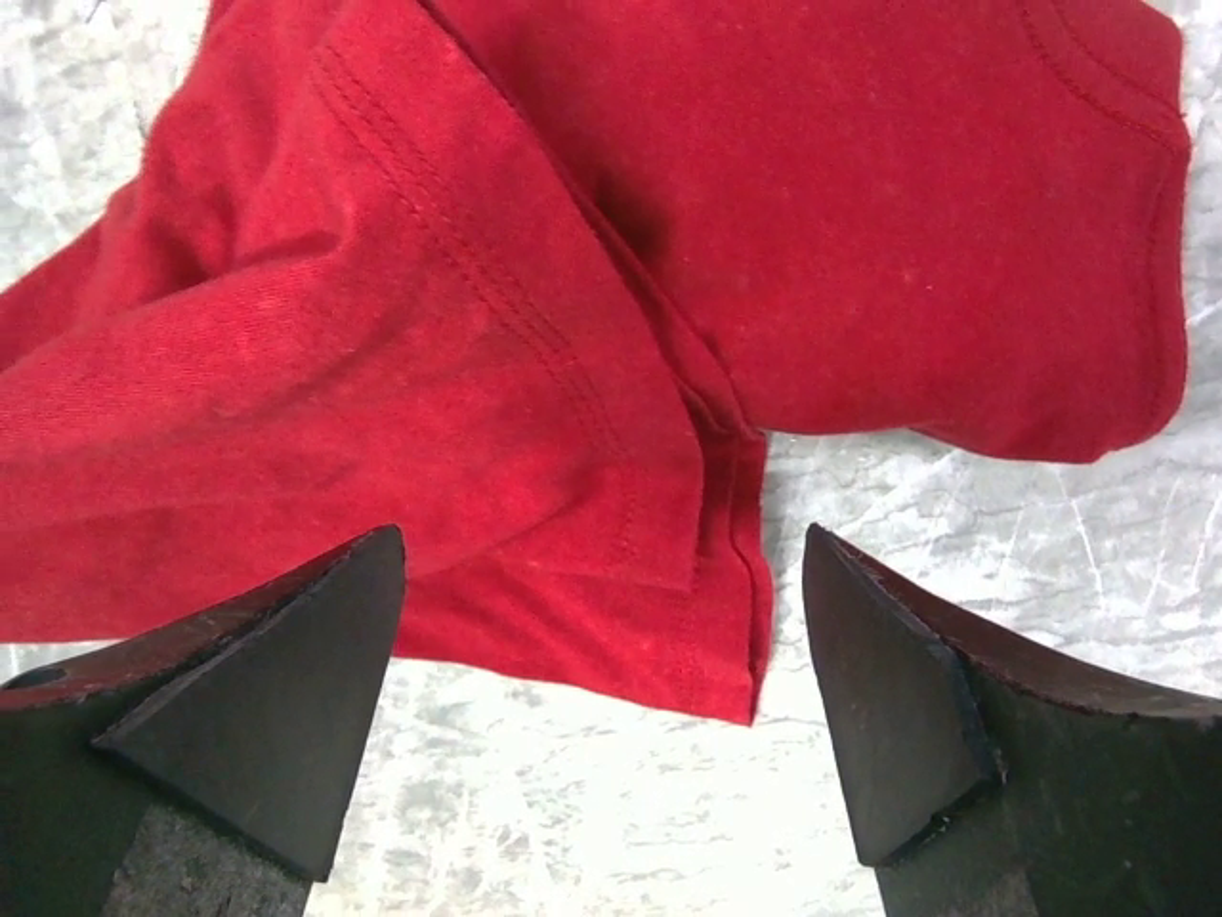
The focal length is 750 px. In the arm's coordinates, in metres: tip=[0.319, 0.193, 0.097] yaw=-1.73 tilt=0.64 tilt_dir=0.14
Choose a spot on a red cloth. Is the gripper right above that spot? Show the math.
Red cloth: at (478, 276)
Where the gripper would land: (650, 475)
Error right in the image ~ -0.021 m
Error up in the image ~ 0.052 m
Image right, in the arm's axes = (cos(yaw), sin(yaw)) = (cos(-1.73), sin(-1.73)) = (-0.159, -0.987)
Image up, in the arm's axes = (-sin(yaw), cos(yaw)) = (0.987, -0.159)
Move = error right * image right + error up * image up = -0.021 * (-0.159, -0.987) + 0.052 * (0.987, -0.159) = (0.055, 0.012) m
Goal = tip + move = (0.319, 0.193) + (0.055, 0.012) = (0.374, 0.205) m
Distance to move = sqrt(0.055**2 + 0.012**2) = 0.056 m
Lined up (within 0.02 m)? 0.056 >= 0.02, so no
